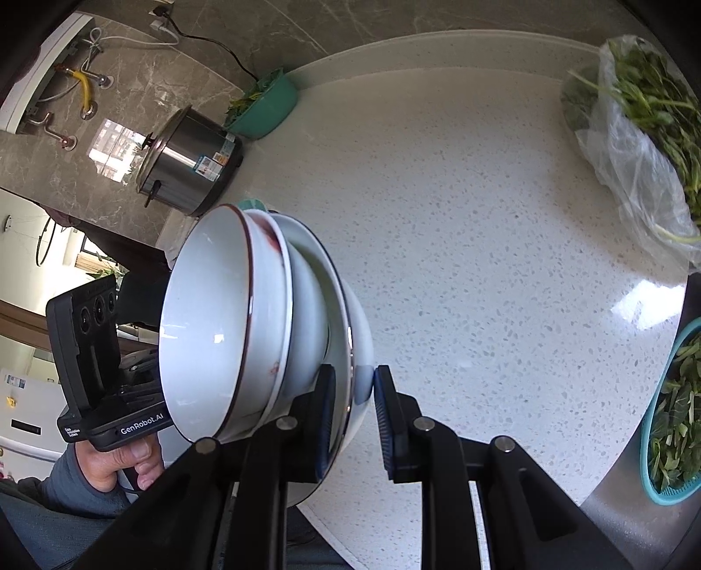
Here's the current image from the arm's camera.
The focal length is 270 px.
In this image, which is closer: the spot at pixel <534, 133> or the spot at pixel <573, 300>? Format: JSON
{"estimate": "spot at pixel <573, 300>"}
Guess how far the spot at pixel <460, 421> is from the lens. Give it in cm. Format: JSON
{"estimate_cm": 17.1}
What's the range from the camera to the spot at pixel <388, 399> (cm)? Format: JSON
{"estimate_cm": 9.3}
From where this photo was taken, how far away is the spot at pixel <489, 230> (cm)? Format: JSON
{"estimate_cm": 19.3}
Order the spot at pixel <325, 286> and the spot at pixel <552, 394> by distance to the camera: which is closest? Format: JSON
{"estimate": "spot at pixel <325, 286>"}
